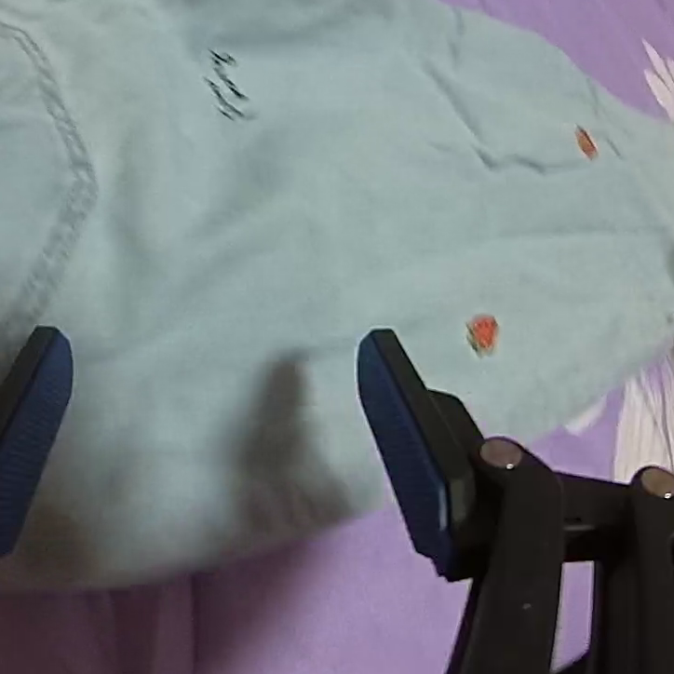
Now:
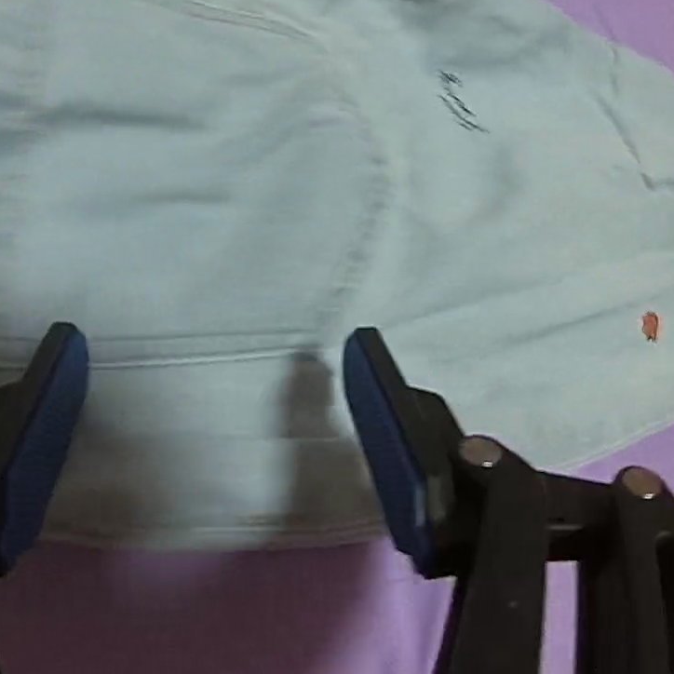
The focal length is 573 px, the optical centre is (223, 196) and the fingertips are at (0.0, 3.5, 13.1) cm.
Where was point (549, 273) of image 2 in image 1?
[313, 282]
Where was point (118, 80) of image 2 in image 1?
out of view
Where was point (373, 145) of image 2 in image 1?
[74, 146]
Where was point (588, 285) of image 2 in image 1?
[378, 291]
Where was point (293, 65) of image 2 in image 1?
out of view
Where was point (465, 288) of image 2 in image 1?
[186, 307]
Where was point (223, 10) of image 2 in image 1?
out of view
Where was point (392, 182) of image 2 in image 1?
[93, 187]
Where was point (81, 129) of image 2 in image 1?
out of view
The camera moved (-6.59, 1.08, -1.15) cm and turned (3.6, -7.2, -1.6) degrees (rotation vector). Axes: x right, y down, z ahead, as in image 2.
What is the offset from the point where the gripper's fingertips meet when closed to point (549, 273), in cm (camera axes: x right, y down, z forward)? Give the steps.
In image 1: (313, 282)
Lens distortion: too large to triangulate
Depth ≈ 18.2 cm
Right of the camera ≈ 11.8 cm
Down from the camera ≈ 2.8 cm
From the fingertips = (right, down, depth) - fingertips = (11.8, 2.8, 18.2) - (0.0, 3.5, 13.1) = (11.8, -0.7, 5.1) cm
Between the fingers? no
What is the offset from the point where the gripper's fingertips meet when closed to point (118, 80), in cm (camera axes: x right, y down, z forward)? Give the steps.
In image 1: out of view, so can't triangulate
Depth ≈ 14.4 cm
Right of the camera = (x - centre x) * depth / focal length = (118 - 223) * 14.4 / 573 = -2.6 cm
Down from the camera = (y - centre y) * depth / focal length = (80 - 196) * 14.4 / 573 = -2.9 cm
From the fingertips = (right, down, depth) - fingertips = (-2.6, -2.9, 14.4) - (0.0, 3.5, 13.1) = (-2.6, -6.4, 1.3) cm
Between the fingers? no
